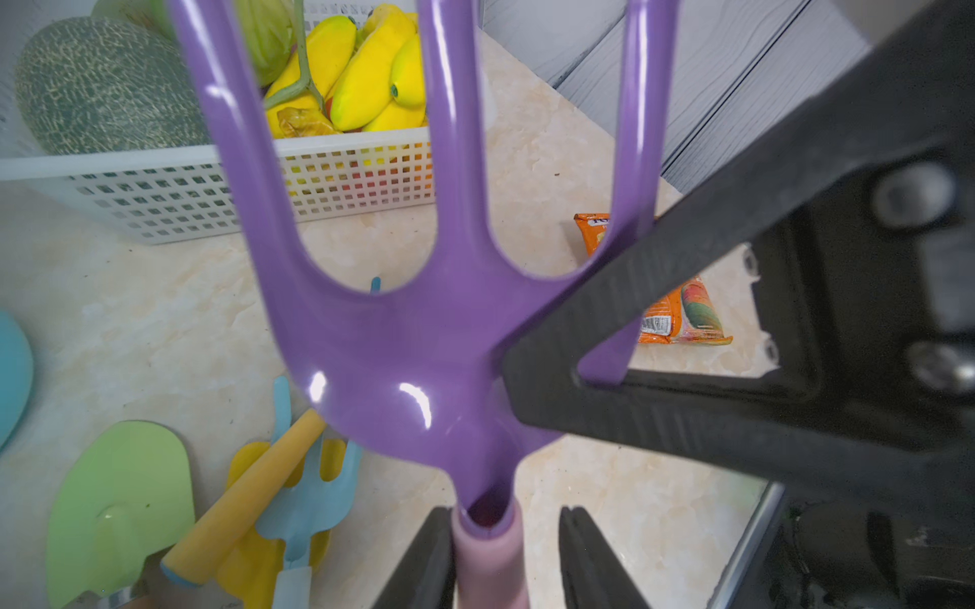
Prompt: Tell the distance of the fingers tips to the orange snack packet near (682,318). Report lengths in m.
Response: 0.291 metres.

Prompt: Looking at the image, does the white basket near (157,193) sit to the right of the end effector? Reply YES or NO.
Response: NO.

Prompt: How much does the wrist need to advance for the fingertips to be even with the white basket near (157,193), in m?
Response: 0.188 metres.

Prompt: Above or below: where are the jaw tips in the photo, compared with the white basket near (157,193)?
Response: Below.

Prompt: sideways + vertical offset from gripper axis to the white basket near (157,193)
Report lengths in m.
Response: 0.238 metres to the left, 0.055 metres up.

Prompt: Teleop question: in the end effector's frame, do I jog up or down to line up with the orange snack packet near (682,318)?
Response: Down.

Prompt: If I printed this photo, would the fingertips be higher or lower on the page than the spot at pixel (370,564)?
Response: Higher.

